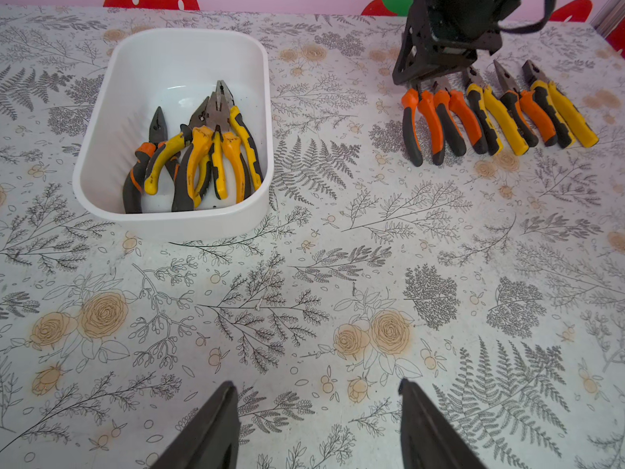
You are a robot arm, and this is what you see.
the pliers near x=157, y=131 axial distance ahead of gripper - 25.7cm
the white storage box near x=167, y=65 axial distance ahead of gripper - 30.5cm
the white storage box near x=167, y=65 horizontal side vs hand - left
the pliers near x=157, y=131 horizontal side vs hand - left
